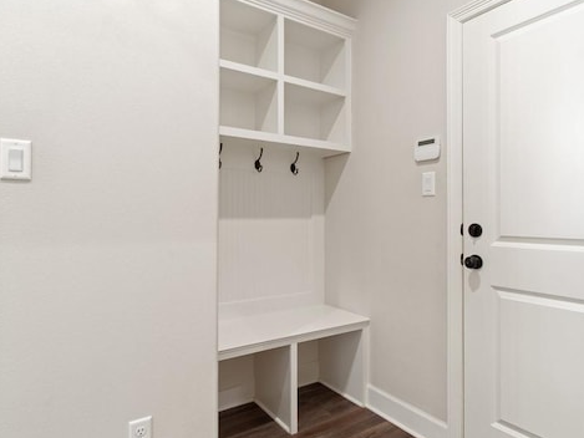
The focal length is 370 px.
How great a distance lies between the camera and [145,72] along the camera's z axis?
1310mm

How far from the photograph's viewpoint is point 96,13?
1230 mm

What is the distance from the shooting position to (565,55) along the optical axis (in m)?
1.38

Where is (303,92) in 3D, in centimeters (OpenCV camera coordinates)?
(7, -76, 226)

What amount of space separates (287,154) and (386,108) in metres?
0.67

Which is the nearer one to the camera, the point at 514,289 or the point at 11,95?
the point at 11,95

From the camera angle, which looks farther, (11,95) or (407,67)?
(407,67)

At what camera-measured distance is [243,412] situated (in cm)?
213

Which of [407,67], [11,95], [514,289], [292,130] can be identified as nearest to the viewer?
[11,95]

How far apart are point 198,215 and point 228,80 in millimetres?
988

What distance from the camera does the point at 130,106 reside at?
1.28 meters

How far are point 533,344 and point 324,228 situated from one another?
139 centimetres

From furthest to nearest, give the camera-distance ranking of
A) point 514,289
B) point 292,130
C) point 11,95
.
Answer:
1. point 292,130
2. point 514,289
3. point 11,95

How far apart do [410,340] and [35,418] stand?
162 cm

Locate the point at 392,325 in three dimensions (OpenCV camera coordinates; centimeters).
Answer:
(56, 59, 203)

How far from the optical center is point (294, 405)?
1914 millimetres

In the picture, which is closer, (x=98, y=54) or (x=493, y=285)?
(x=98, y=54)

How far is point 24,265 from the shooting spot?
3.69ft

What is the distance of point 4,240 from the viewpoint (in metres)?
1.10

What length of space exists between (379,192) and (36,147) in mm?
1605

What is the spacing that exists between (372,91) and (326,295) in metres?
1.34

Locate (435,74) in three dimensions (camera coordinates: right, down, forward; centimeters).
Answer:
(69, -69, 181)

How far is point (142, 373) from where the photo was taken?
129 cm
